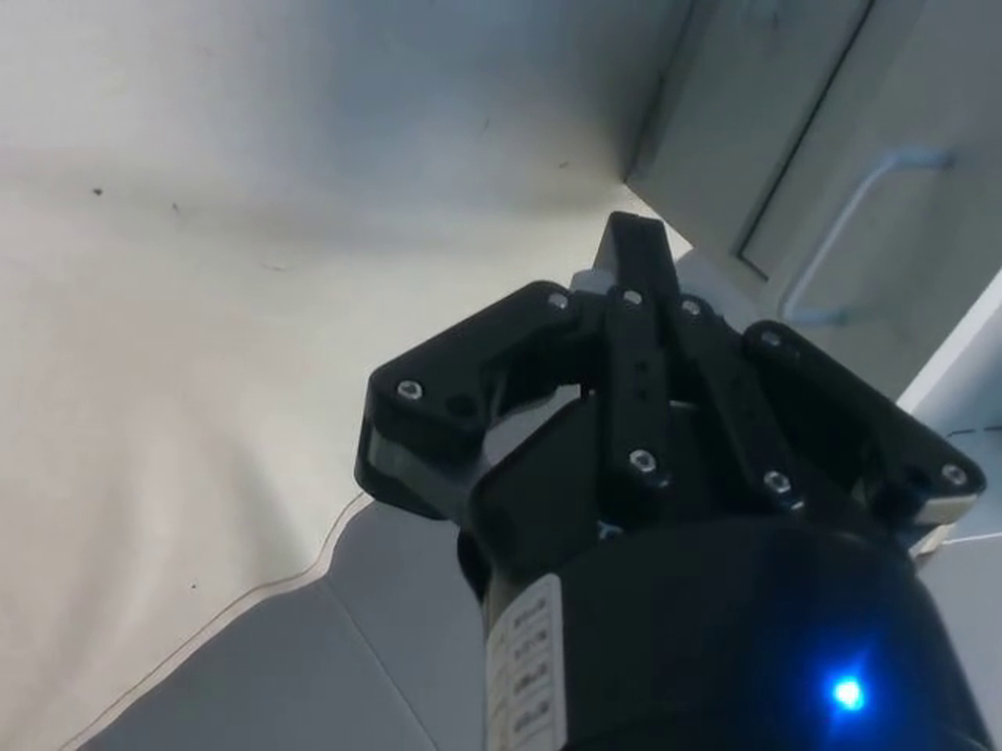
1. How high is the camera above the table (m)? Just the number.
0.325
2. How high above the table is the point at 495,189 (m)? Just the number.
0.000
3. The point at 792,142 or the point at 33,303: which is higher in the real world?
point at 792,142
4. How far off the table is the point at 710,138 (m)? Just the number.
0.051
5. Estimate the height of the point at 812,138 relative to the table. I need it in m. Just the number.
0.105
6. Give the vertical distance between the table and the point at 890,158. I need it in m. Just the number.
0.215
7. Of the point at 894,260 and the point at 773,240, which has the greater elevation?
point at 894,260
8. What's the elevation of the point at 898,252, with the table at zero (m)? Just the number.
0.233
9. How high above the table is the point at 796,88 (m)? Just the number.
0.088
